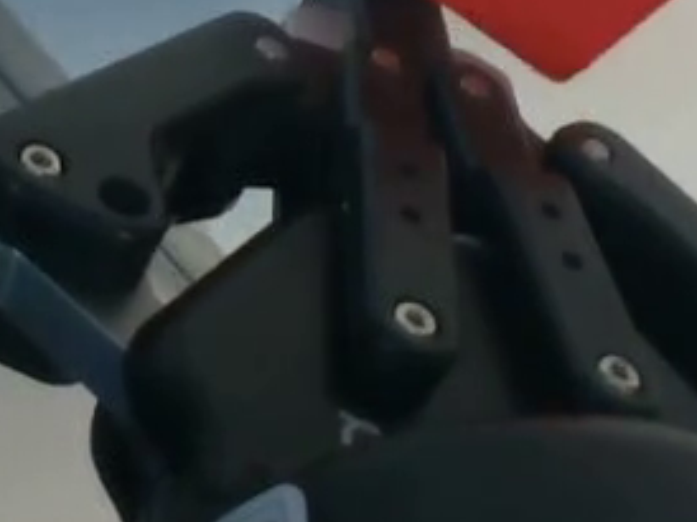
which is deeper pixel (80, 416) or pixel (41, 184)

Pixel (80, 416)

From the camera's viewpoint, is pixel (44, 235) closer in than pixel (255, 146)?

Yes

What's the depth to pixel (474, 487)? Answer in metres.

Roughly 0.119 meters

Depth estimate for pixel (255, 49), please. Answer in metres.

Roughly 0.192 meters

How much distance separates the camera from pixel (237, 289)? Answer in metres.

Roughly 0.154 meters

